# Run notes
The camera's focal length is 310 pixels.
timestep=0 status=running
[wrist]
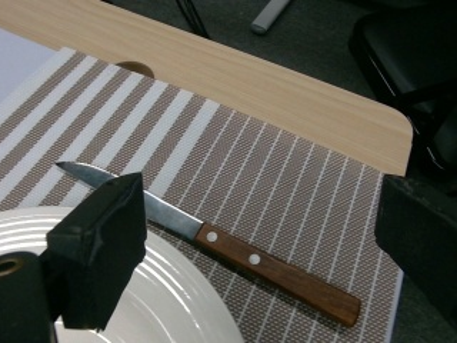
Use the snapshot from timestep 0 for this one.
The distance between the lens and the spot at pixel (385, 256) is 7.5 in.
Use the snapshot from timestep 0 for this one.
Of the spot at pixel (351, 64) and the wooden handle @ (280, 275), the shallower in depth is the wooden handle @ (280, 275).
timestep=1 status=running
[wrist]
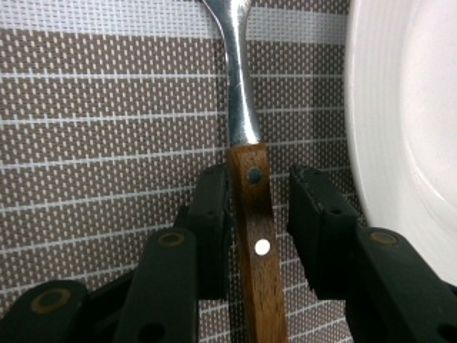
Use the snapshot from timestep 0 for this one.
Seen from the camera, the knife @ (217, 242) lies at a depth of 7.0 in.
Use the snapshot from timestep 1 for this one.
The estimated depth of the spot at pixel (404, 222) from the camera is 4.3 in.
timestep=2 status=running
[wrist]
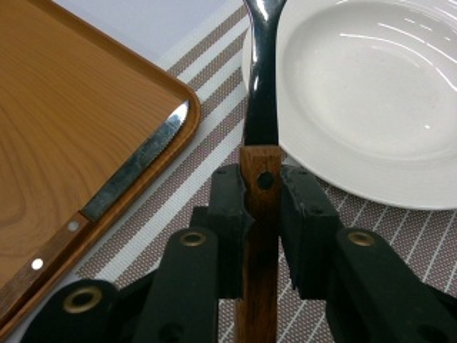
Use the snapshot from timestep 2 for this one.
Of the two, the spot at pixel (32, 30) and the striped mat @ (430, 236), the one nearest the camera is the striped mat @ (430, 236).
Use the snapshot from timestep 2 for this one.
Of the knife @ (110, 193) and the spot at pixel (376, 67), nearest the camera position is the knife @ (110, 193).
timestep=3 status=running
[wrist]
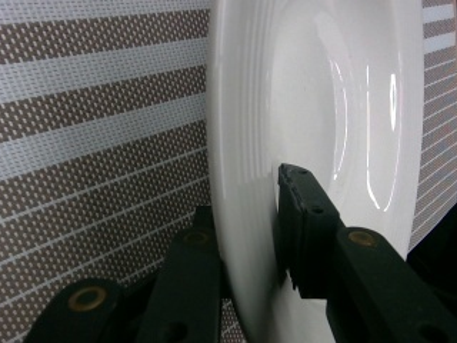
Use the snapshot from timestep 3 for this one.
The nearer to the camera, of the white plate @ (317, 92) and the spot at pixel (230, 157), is the spot at pixel (230, 157).
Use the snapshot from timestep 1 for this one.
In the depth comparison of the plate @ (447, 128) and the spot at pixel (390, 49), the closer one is the spot at pixel (390, 49).
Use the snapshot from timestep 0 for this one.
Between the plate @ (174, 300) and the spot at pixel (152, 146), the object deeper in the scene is the spot at pixel (152, 146).
